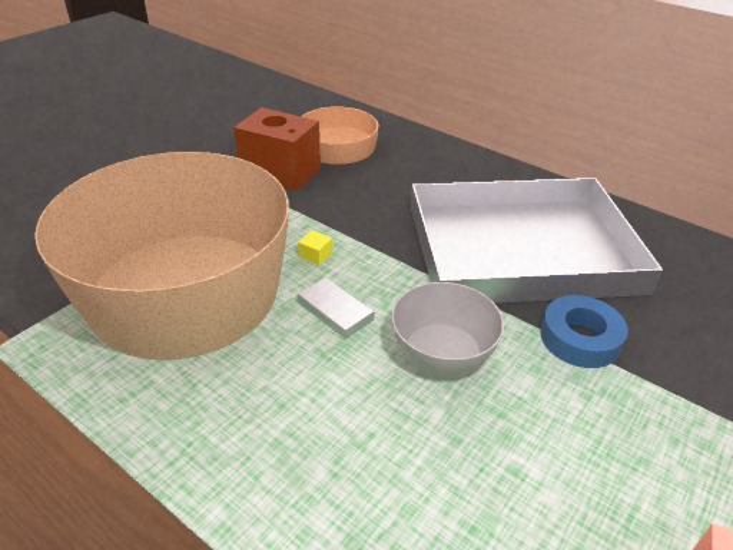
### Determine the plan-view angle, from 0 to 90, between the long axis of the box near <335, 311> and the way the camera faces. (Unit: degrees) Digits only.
45

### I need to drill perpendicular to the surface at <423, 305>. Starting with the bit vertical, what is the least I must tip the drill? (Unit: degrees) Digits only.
70

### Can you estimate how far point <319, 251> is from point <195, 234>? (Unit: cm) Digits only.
12.7

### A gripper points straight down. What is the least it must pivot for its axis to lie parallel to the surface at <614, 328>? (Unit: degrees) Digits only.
89

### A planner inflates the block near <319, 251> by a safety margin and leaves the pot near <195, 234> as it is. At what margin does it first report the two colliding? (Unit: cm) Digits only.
2.3

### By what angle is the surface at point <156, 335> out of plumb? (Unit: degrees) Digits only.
11

